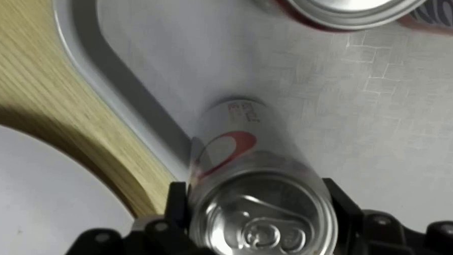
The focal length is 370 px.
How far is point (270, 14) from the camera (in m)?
0.204
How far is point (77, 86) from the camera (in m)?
0.235
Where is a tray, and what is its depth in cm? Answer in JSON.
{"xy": [384, 92], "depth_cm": 21.3}
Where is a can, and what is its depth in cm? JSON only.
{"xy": [263, 218], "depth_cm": 13.8}
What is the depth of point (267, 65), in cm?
21.4
